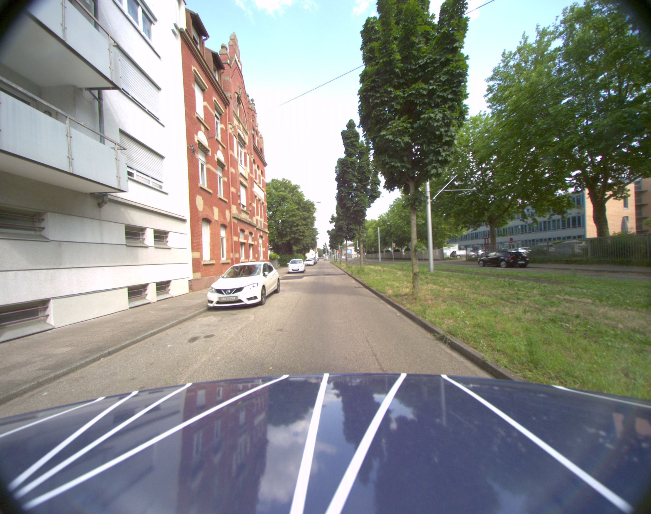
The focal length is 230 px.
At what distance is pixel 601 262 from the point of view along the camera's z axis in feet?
52.9

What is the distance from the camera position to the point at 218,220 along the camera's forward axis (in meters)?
14.3

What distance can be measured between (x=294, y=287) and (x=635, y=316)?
462 inches

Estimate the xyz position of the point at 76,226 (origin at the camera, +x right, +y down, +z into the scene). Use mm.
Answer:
(-6604, -885, 6031)

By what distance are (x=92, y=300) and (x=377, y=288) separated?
382 inches

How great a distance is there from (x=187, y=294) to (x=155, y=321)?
4.55 metres

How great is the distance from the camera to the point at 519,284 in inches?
368

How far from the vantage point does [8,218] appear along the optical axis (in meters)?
4.87

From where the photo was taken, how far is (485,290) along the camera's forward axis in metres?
8.52

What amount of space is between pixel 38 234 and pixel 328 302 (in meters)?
7.72

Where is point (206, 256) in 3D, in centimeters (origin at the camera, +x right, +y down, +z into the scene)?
(-684, -15, 1304)

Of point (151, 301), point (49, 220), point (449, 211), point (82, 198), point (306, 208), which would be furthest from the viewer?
point (306, 208)

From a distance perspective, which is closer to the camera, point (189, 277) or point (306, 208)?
point (189, 277)

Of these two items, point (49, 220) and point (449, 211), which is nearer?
point (49, 220)

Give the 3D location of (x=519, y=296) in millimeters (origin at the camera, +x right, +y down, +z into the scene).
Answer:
(6109, 1181, 7252)

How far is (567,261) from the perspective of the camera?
60.2ft

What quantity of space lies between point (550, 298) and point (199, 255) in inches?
565

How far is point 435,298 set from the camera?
24.2 feet

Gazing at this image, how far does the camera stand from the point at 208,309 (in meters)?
7.11

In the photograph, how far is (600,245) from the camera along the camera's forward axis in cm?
1699

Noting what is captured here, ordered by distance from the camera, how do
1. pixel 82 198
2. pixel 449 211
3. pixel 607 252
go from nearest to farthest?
pixel 82 198 < pixel 607 252 < pixel 449 211

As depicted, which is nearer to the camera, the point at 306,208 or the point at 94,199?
the point at 94,199

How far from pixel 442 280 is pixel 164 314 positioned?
12.3 m
